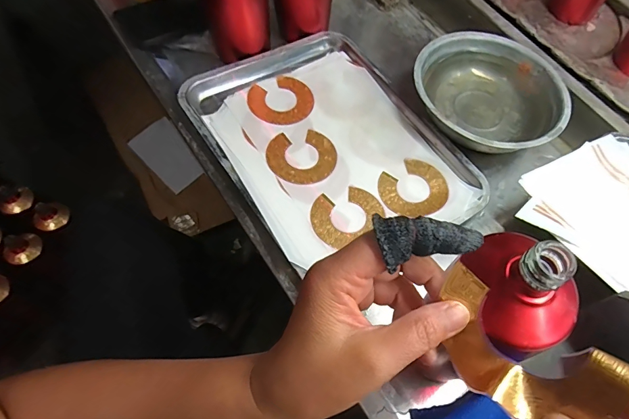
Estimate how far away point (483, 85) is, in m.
0.47
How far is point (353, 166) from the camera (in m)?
0.46
